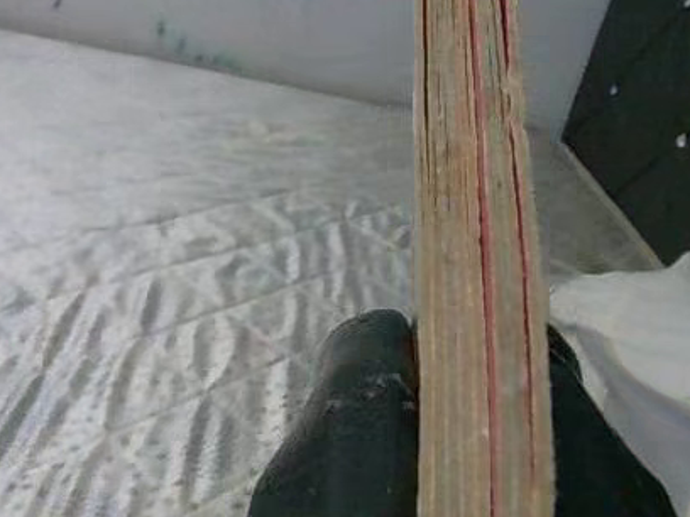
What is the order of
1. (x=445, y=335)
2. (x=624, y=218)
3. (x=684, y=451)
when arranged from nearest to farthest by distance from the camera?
(x=445, y=335) → (x=684, y=451) → (x=624, y=218)

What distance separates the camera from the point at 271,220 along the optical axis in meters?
0.922

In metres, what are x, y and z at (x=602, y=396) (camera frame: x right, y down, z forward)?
(0.235, 0.125, 0.606)

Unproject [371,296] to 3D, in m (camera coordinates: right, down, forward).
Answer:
(0.032, 0.046, 0.813)

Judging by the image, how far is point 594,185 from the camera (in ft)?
4.158

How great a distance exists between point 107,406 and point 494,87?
0.576m

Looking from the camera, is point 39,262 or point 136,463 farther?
point 39,262

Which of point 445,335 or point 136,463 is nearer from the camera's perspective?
point 445,335

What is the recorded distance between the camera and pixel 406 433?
0.065 m

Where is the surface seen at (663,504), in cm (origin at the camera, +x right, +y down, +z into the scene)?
(3.2, 2.4, 6.5)

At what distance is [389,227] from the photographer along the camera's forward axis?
973 mm

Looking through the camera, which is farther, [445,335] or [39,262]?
[39,262]

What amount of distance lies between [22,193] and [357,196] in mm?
441

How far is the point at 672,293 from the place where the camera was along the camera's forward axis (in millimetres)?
662

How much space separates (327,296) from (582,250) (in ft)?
1.471

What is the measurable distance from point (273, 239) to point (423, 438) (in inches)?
32.52

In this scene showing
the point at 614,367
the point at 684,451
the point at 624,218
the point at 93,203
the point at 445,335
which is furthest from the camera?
the point at 624,218

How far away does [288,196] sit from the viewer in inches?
38.98

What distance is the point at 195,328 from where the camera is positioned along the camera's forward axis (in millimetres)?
700

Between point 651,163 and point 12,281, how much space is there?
37.16 inches

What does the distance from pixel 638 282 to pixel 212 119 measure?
76.1 cm

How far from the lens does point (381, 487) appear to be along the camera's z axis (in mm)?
61

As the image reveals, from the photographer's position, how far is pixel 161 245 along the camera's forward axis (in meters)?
0.819
